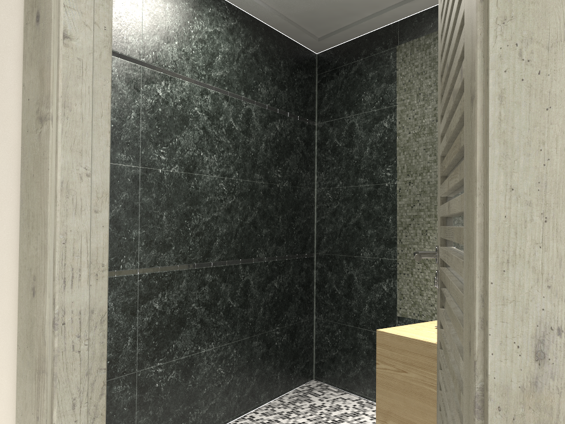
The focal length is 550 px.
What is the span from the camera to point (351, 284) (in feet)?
14.2

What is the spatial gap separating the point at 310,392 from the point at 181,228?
1.82 meters

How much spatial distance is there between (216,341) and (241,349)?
0.28m

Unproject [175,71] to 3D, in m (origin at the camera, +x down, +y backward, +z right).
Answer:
(-0.82, -3.40, -0.61)

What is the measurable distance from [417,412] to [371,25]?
2.73 metres

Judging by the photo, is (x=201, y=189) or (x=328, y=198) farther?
(x=328, y=198)

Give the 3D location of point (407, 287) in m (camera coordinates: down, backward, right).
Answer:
(0.53, -3.78, 0.87)

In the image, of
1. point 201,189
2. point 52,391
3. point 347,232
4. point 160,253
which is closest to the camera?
point 52,391

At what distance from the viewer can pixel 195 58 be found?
3.54m

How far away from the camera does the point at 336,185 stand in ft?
14.9

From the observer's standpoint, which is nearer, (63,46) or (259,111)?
(63,46)

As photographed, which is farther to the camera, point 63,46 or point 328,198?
point 328,198

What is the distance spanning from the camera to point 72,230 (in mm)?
1520

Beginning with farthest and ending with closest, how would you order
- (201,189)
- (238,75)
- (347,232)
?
(347,232) → (238,75) → (201,189)

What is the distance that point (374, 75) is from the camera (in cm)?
414

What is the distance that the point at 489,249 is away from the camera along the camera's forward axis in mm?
717

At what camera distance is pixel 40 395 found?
59.4 inches

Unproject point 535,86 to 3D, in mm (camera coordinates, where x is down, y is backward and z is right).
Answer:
(-164, -679, 327)

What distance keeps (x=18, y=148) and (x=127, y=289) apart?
1560mm

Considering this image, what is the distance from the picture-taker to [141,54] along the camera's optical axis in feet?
10.4

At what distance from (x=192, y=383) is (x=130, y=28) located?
2.06 meters

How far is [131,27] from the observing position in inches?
123

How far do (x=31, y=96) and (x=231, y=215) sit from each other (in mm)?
2295
